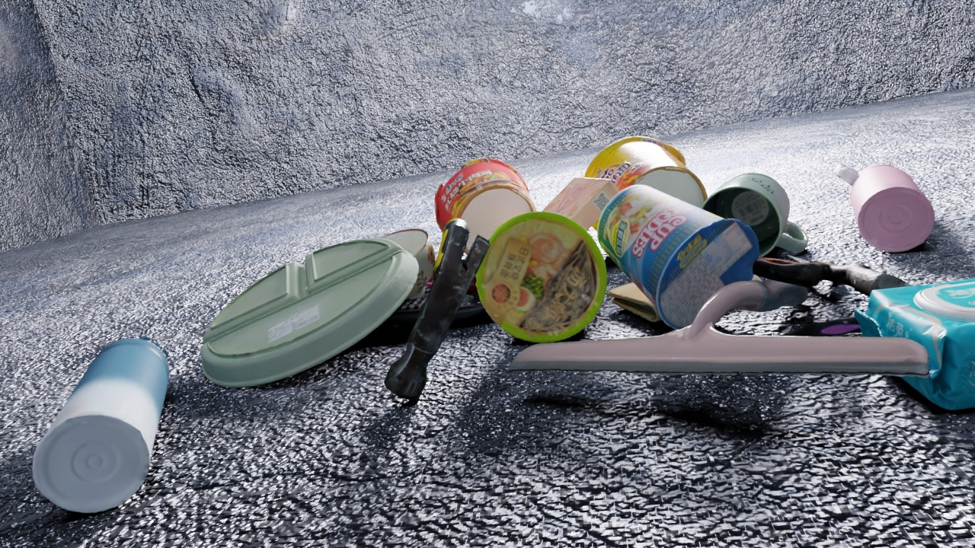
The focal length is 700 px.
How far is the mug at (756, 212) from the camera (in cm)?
76.4
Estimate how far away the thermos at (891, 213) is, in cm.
75.7
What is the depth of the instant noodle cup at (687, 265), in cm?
58.2
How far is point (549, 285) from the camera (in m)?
0.588
